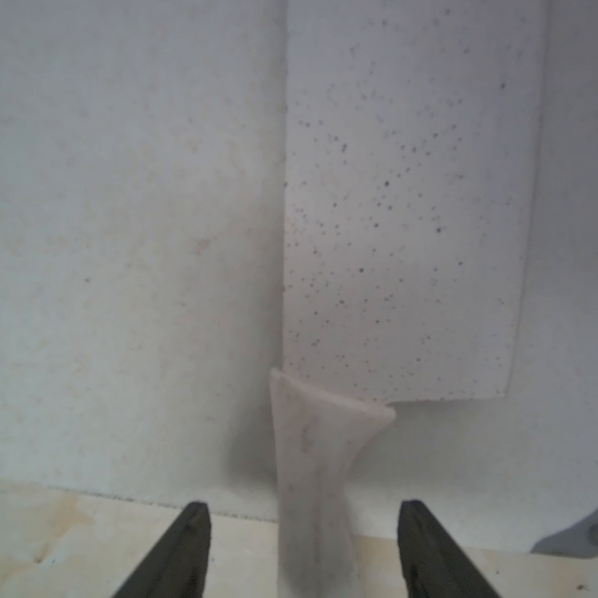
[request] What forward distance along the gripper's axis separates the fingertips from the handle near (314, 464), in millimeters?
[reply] 8 millimeters ahead.
